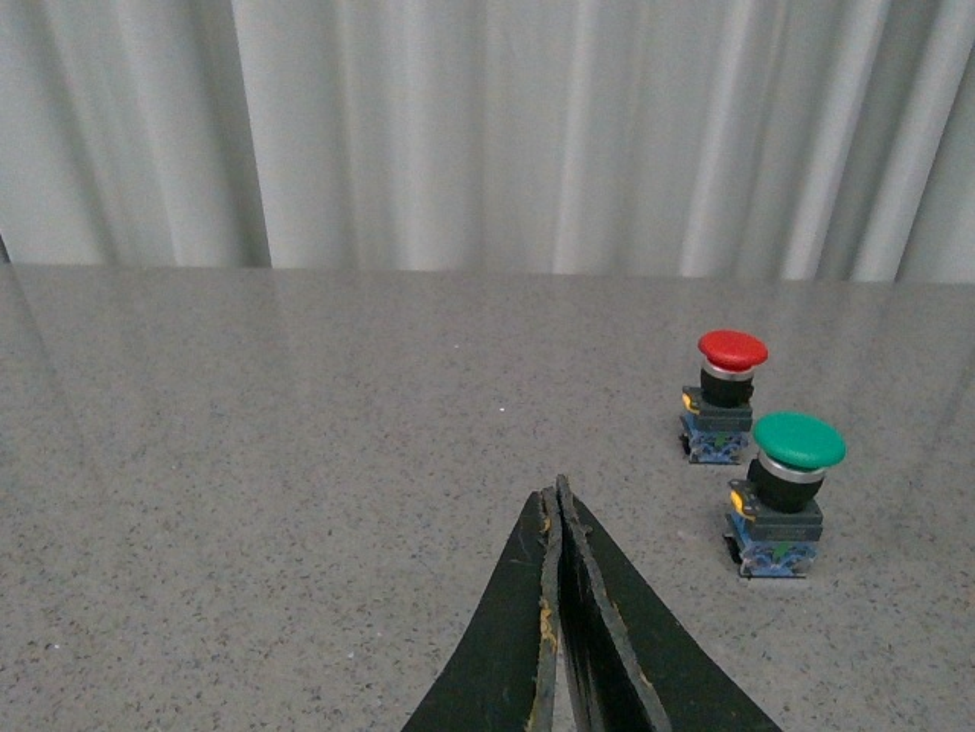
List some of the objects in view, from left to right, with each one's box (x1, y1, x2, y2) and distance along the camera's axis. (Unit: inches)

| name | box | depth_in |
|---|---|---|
| red push button | [698, 329, 768, 372] | 13.4 |
| green push button | [754, 412, 846, 470] | 10.4 |

